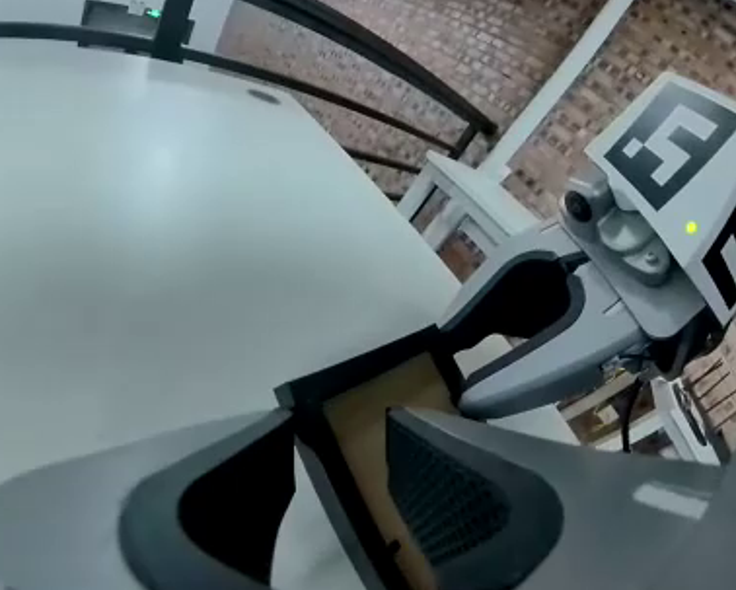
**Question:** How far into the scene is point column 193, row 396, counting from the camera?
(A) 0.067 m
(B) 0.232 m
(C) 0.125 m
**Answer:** (C)

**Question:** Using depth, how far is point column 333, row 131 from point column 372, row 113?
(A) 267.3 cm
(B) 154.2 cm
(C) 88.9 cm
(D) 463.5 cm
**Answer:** (B)

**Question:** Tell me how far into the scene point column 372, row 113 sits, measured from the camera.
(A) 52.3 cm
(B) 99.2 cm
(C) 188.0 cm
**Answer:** (B)

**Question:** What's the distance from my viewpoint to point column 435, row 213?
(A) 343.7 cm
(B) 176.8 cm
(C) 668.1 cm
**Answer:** (B)

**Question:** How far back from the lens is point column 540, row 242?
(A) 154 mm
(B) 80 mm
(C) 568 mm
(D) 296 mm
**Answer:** (A)

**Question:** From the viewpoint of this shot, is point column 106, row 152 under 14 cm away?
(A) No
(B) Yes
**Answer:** (A)

